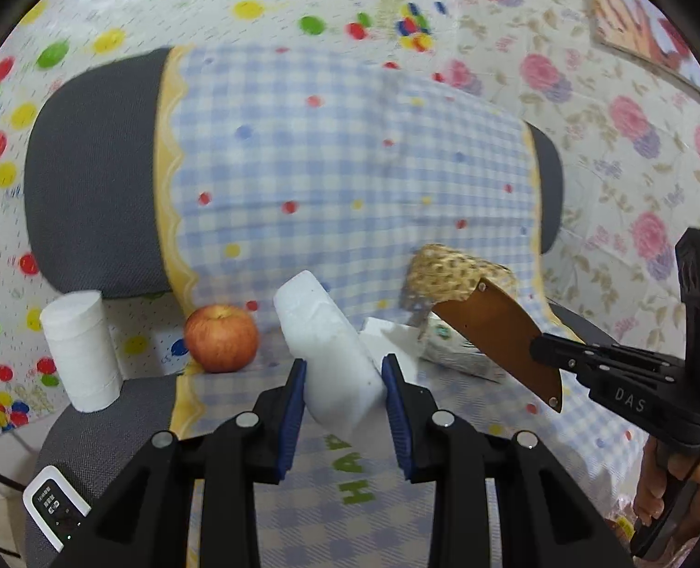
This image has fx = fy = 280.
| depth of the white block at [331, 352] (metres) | 0.12 |
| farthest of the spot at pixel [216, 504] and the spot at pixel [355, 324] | spot at pixel [355, 324] |
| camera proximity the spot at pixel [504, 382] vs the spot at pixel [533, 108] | spot at pixel [504, 382] |
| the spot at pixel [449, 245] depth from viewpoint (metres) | 0.39 |
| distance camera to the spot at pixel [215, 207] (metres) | 0.24 |
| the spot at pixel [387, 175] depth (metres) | 0.31 |
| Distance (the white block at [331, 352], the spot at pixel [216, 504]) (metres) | 0.08 |
